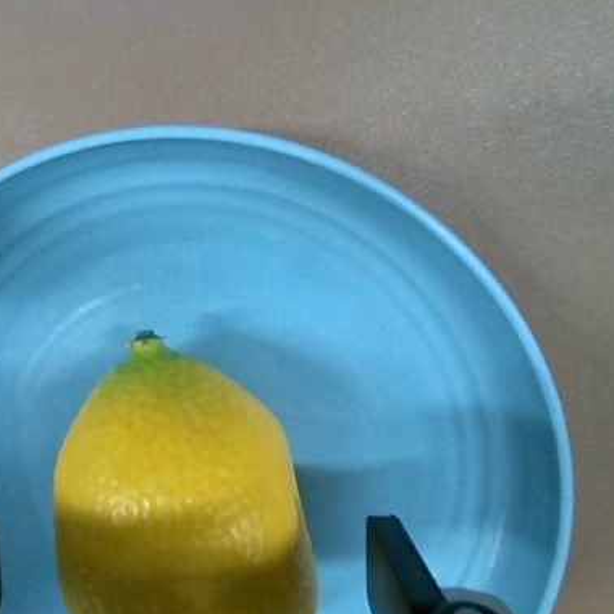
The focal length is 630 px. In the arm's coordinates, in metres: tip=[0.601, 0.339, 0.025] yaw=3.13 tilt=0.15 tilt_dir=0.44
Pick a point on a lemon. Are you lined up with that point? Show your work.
Lemon: pixel (185, 514)
Going straight down, the gripper lands at: (184, 525)
Error right in the picture ≈ 0.007 m
Error up in the picture ≈ 0.022 m
Picture right, in the arm's axes = (cos(yaw), sin(yaw)) = (cos(3.13), sin(3.13)) = (-1.000, 0.012)
Picture up, in the arm's axes = (-sin(yaw), cos(yaw)) = (-0.012, -1.000)
Move = error right * picture right + error up * picture up = 0.007 * (-1.000, 0.012) + 0.022 * (-0.012, -1.000) = (-0.007, -0.022) m
New position = tip + move = (0.601, 0.339) + (-0.007, -0.022) = (0.594, 0.317) m
Length of the move = sqrt((-0.007)^2 + (-0.022)^2) = 0.023 m
Lined up (within 0.02 m)? 0.023 >= 0.02, so no
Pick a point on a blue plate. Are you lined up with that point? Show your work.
Blue plate: pixel (191, 231)
Going straight down, the gripper lands at: (184, 525)
Error right in the picture ≈ 0.000 m
Error up in the picture ≈ 0.076 m
Picture right, in the arm's axes = (cos(yaw), sin(yaw)) = (cos(3.13), sin(3.13)) = (-1.000, 0.012)
Picture up, in the arm's axes = (-sin(yaw), cos(yaw)) = (-0.012, -1.000)
Move = error right * picture right + error up * picture up = 0.000 * (-1.000, 0.012) + 0.076 * (-0.012, -1.000) = (-0.001, -0.076) m
New position = tip + move = (0.601, 0.339) + (-0.001, -0.076) = (0.600, 0.263) m
Length of the move = sqrt((-0.001)^2 + (-0.076)^2) = 0.076 m
Lined up (within 0.02 m)? 0.076 >= 0.02, so no
